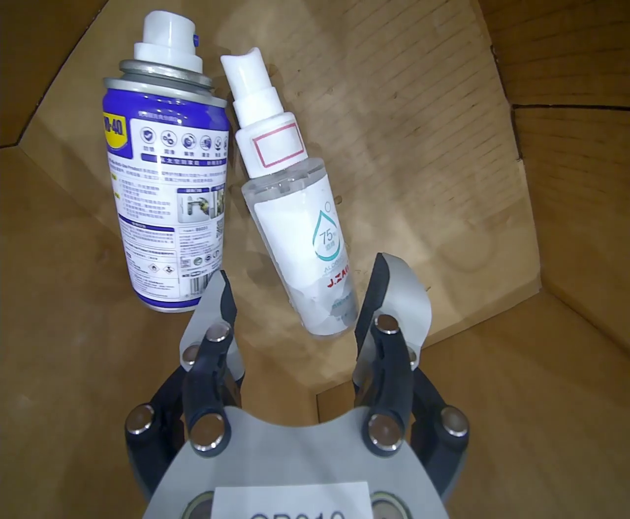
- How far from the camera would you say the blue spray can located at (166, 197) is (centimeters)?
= 9.2
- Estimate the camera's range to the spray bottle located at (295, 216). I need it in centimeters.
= 9.9
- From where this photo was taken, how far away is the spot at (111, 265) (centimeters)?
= 13.0
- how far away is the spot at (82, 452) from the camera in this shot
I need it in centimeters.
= 8.0
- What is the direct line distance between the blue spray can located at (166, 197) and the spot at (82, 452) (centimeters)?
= 9.8
